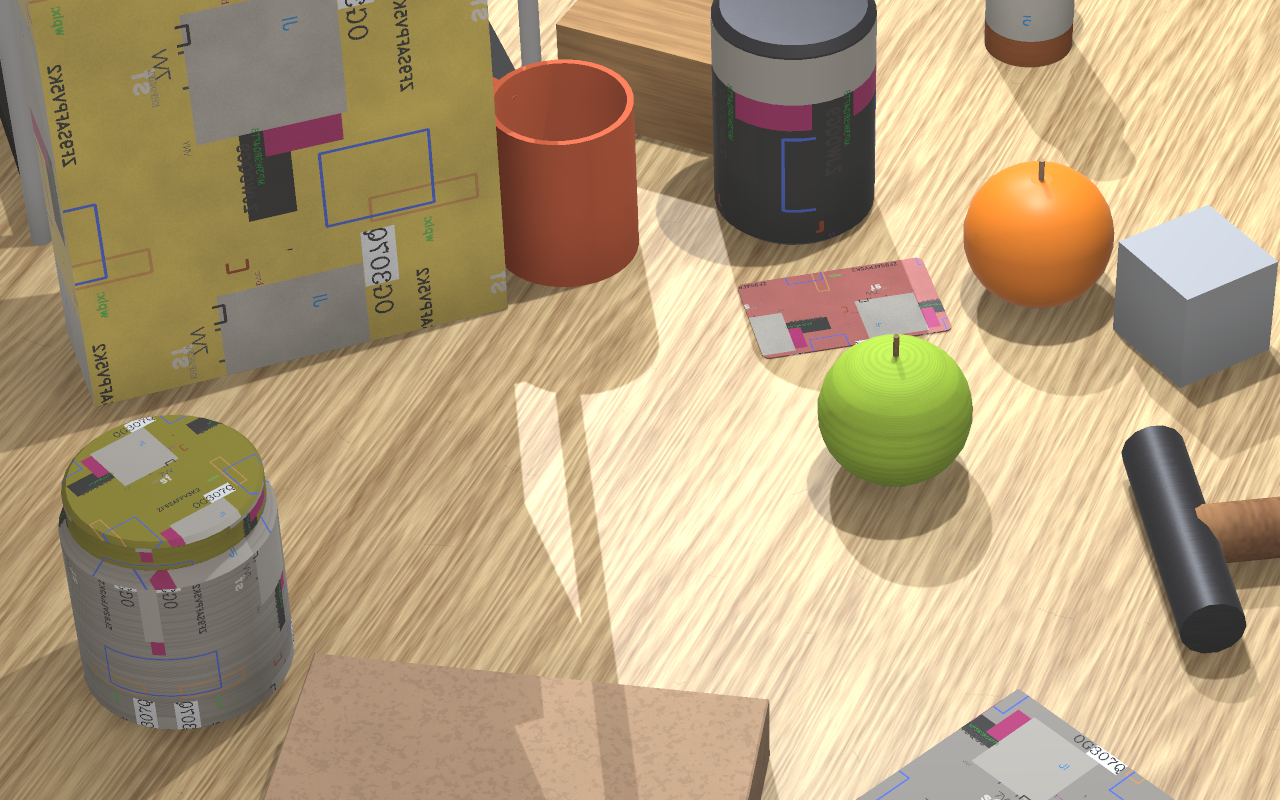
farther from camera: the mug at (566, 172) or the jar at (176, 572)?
the mug
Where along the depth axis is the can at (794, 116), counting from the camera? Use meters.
1.63 m
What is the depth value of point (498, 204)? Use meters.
1.61 m
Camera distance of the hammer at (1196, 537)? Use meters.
1.48 m
